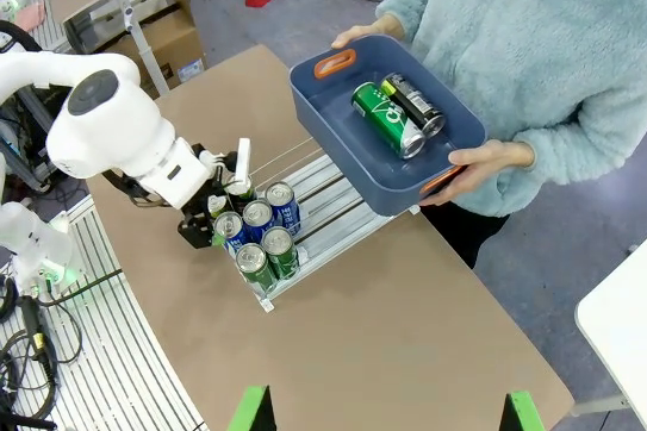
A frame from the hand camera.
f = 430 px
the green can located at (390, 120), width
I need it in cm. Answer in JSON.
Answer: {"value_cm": 5.4}
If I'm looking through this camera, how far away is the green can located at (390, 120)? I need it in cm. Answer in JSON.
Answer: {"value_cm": 64.0}
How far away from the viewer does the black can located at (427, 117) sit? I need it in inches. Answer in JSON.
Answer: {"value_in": 24.8}
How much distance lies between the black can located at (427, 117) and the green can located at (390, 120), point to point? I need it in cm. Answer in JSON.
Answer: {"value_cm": 5.8}
